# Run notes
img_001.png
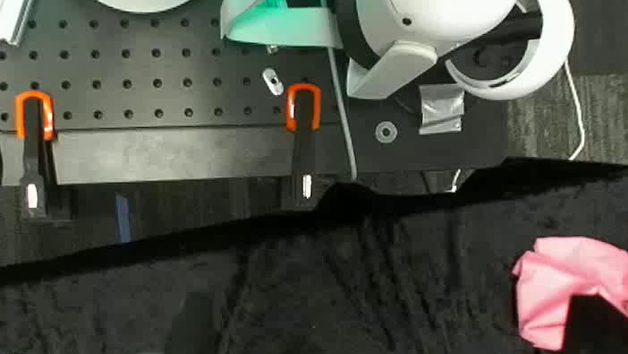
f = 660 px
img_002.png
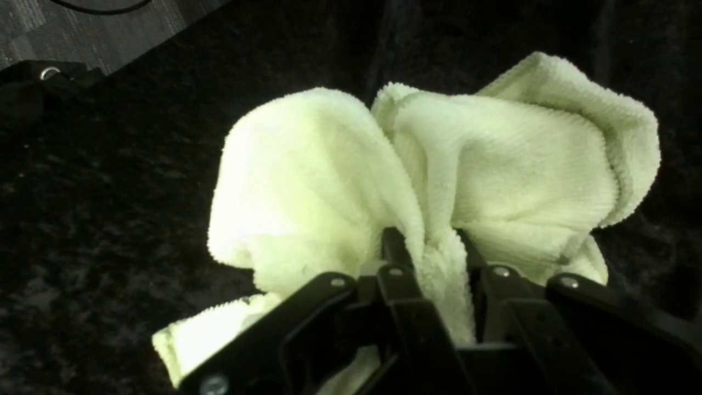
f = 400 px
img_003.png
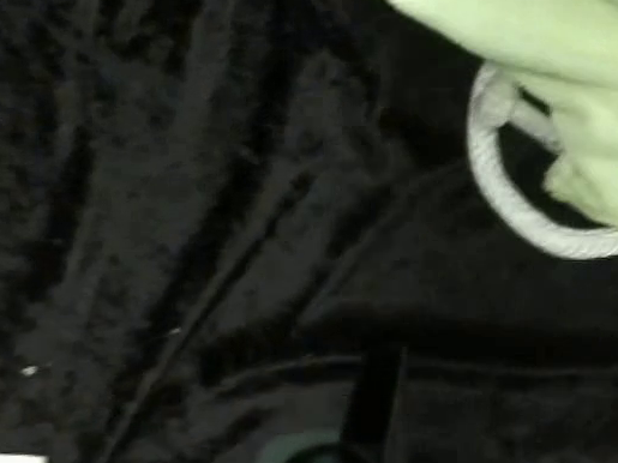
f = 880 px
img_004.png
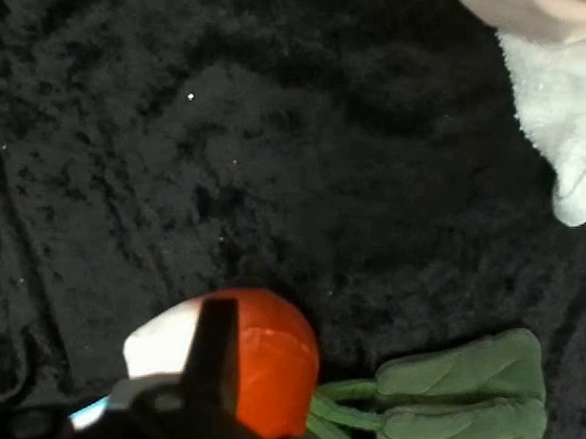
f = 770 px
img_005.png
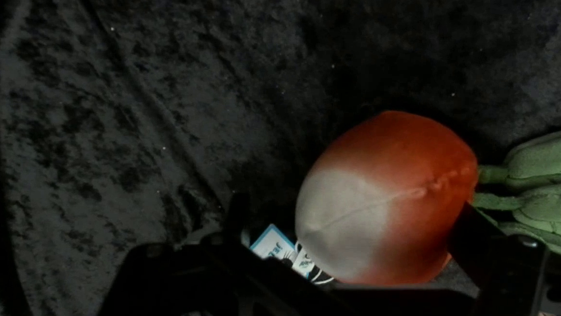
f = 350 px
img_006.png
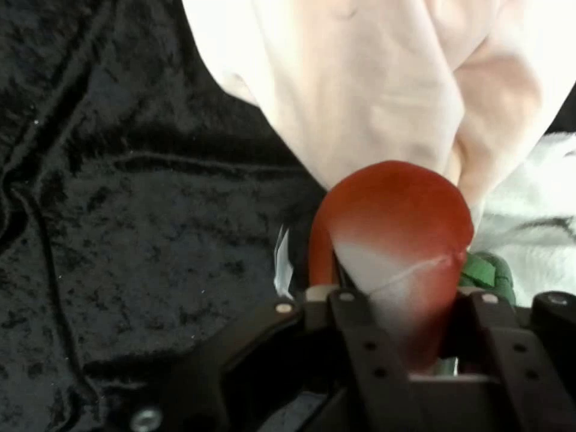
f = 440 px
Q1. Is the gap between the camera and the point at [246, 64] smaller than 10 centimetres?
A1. no

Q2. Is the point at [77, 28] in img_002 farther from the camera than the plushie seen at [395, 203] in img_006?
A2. yes

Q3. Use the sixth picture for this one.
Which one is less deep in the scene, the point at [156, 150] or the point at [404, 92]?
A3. the point at [404, 92]

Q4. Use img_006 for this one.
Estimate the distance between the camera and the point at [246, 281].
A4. about 32.5 centimetres

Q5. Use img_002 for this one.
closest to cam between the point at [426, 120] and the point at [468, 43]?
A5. the point at [426, 120]

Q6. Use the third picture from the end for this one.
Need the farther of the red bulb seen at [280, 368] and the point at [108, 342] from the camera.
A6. the point at [108, 342]

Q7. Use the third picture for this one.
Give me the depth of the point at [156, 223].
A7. about 39.7 centimetres

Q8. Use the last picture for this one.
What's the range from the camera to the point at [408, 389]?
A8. about 8.2 centimetres

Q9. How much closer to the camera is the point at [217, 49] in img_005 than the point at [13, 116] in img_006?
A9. 14.1 centimetres

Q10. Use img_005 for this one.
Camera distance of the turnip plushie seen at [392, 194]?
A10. about 13.2 centimetres

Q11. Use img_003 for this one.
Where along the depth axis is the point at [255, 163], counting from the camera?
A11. about 39.2 centimetres

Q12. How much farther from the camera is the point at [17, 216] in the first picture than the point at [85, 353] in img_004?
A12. 111.1 centimetres

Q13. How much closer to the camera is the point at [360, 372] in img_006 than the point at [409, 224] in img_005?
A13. 4.4 centimetres

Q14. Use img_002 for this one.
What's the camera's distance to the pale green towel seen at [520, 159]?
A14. about 13.7 centimetres

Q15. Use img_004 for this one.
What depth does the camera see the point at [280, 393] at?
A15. about 30.3 centimetres

